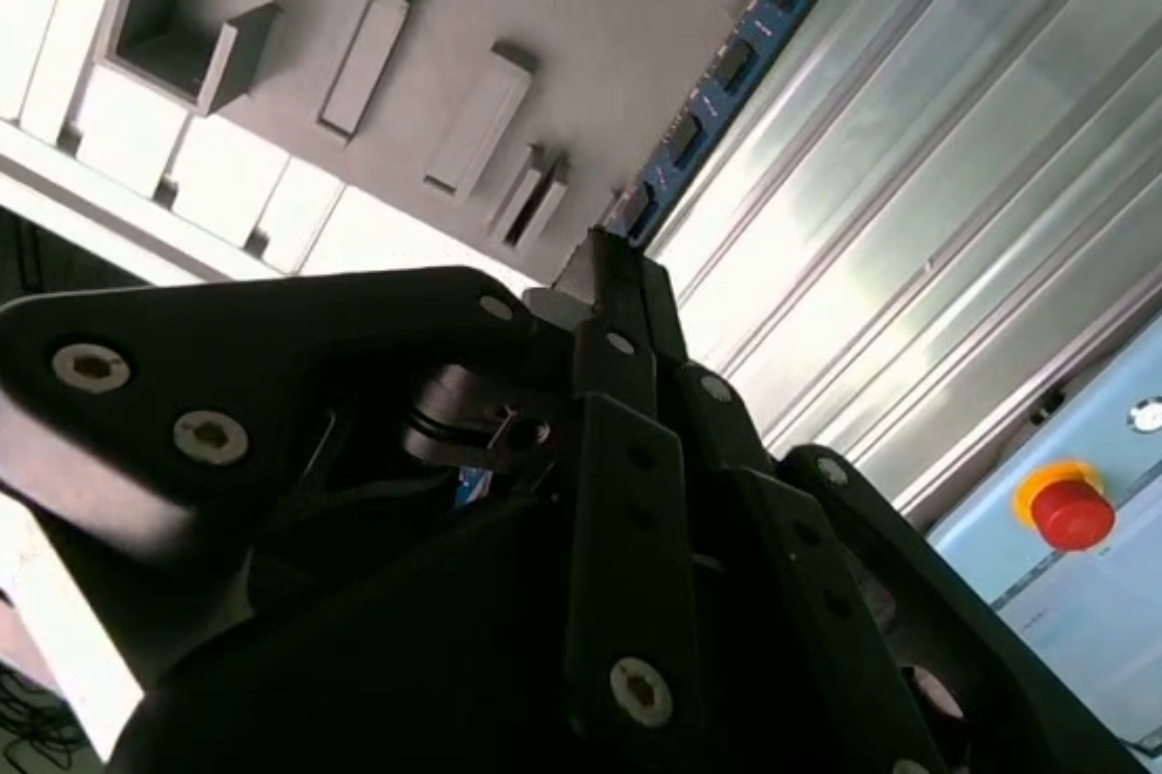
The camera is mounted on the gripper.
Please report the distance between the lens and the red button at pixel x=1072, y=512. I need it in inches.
13.2 inches
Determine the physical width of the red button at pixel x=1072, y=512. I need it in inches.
1.2 inches
